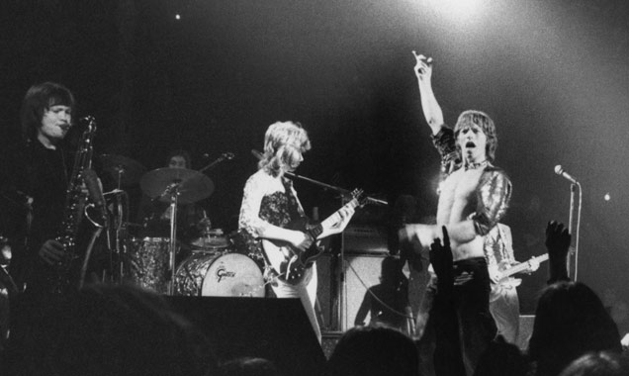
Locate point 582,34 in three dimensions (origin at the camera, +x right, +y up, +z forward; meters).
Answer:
(3.51, 2.02, 9.48)

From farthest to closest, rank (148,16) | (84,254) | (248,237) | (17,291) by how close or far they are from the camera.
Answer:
(148,16)
(248,237)
(84,254)
(17,291)

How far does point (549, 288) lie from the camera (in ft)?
8.38

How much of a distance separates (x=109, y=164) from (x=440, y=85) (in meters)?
4.94

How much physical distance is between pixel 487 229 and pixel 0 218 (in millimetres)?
3174

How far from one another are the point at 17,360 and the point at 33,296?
113cm

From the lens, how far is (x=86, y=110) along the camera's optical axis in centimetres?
841

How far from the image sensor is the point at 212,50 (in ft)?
33.5

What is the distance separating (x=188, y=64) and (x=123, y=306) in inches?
313

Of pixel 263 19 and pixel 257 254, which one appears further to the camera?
pixel 263 19

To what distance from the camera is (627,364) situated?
170cm

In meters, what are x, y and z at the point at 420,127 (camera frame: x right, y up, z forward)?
(1.61, 0.92, 10.93)

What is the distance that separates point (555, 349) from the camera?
7.88ft

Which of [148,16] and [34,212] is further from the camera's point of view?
[148,16]

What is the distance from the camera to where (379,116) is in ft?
35.7

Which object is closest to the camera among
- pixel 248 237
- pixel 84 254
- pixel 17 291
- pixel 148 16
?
pixel 17 291

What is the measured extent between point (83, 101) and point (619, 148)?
6.88 metres

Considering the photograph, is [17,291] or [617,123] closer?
[17,291]

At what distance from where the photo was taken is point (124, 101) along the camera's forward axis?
29.9ft

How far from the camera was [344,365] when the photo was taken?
2191 mm

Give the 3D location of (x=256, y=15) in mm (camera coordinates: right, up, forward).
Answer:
(-824, 2459, 10289)

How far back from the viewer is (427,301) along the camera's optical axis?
14.9 feet

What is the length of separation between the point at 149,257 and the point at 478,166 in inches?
186
